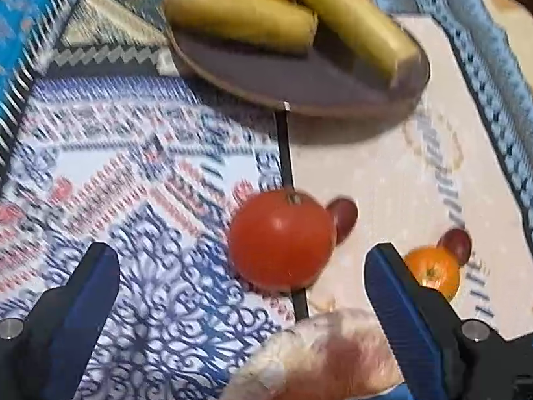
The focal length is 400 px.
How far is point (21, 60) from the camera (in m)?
0.241
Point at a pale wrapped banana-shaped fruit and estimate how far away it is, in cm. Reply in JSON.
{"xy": [294, 382], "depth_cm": 14.1}
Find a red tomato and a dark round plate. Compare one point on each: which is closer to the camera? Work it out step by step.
Red tomato: pixel (281, 245), depth ≈ 16.4 cm
Dark round plate: pixel (307, 86), depth ≈ 26.2 cm
Compare the depths: 16.4 < 26.2
Closer to the camera: red tomato
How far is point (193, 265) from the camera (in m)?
0.192
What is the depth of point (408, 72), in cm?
24.7
